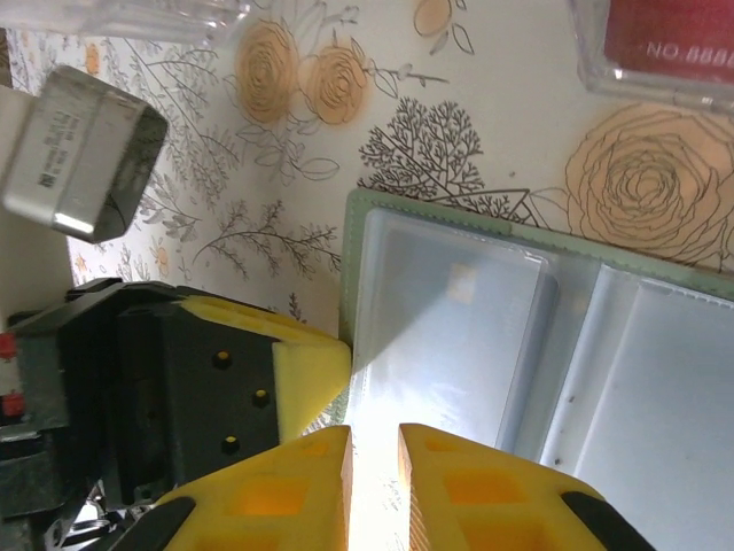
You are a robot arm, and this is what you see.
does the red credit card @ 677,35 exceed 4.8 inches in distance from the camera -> no
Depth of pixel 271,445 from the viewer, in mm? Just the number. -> 143
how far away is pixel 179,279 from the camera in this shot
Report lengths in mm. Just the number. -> 262
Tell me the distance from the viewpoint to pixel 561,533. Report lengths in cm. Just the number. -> 5
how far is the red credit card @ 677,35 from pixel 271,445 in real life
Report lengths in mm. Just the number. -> 146
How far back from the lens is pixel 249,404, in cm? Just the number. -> 14
